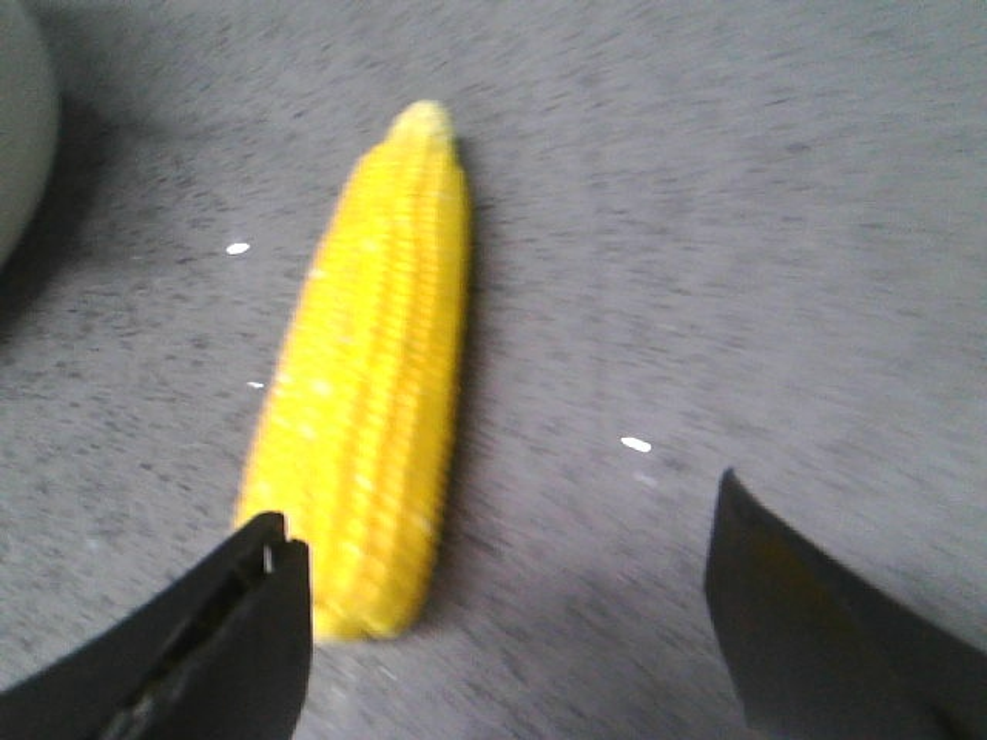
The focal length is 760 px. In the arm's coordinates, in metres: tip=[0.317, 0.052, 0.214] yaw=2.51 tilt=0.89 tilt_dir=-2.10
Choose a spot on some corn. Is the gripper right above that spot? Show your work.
Corn: at (355, 430)
Going straight down, the gripper lands at: (556, 664)
Error right in the image ≈ -0.047 m
Error up in the image ≈ 0.052 m
Image right, in the arm's axes = (cos(yaw), sin(yaw)) = (cos(2.51), sin(2.51)) = (-0.807, 0.590)
Image up, in the arm's axes = (-sin(yaw), cos(yaw)) = (-0.590, -0.807)
Move = error right * image right + error up * image up = -0.047 * (-0.807, 0.590) + 0.052 * (-0.590, -0.807) = (0.007, -0.070) m
Target = tip + move = (0.317, 0.052) + (0.007, -0.070) = (0.324, -0.018) m
Distance to move = sqrt(0.007^2 + (-0.070)^2) = 0.070 m
Lined up (within 0.02 m)? 0.070 >= 0.02, so no
